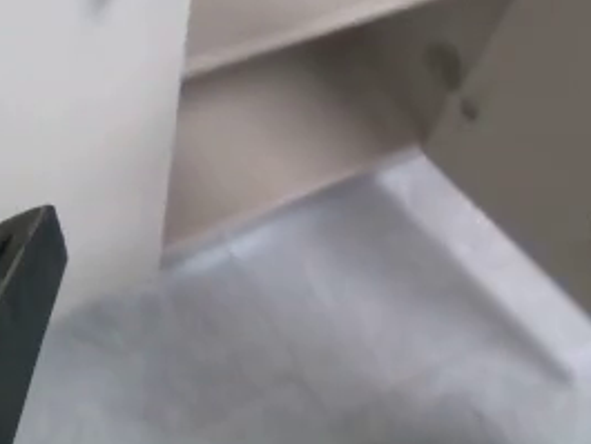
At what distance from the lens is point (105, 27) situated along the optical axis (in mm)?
420

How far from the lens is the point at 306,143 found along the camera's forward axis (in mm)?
864

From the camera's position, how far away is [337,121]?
0.890 meters

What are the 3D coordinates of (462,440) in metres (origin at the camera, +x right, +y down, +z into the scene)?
(0.201, 0.265, 0.865)

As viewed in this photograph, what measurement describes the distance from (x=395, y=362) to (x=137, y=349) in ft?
1.039

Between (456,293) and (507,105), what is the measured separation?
0.283m

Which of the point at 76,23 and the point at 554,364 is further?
the point at 554,364

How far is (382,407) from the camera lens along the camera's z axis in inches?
33.93

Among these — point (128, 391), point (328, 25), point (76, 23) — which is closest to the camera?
point (76, 23)

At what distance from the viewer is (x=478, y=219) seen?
102.9cm

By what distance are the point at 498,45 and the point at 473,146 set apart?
130 mm

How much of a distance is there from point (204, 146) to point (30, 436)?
1.210 ft

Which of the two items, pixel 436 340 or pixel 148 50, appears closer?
pixel 148 50

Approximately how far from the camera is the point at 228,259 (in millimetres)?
909

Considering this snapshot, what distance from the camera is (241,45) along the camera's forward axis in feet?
1.788

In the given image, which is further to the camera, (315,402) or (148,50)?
(315,402)

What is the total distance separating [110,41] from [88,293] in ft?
1.137

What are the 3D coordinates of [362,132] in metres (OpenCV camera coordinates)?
(0.080, -0.108, 0.894)

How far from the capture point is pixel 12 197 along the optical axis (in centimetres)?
50.0

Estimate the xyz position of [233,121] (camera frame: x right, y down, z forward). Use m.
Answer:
(-0.074, -0.116, 0.846)

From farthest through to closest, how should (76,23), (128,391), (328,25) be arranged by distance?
(128,391) → (328,25) → (76,23)

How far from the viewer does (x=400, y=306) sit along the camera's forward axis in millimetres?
934

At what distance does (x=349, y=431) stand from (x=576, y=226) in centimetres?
34.6
